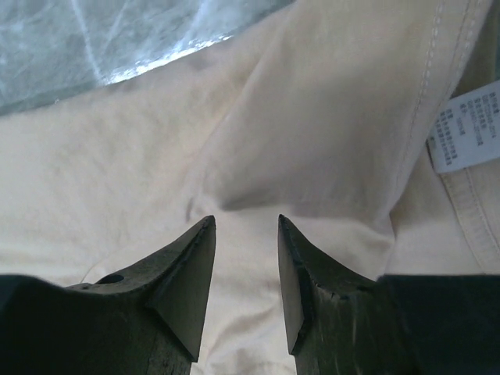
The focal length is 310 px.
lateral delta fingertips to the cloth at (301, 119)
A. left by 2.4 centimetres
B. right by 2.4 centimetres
B. right by 2.4 centimetres
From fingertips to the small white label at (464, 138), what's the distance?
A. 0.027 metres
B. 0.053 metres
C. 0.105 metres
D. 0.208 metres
C. 0.105 metres
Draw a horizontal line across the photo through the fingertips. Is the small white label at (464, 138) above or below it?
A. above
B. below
A. above
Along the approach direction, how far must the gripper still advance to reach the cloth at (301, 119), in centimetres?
2.6 centimetres.
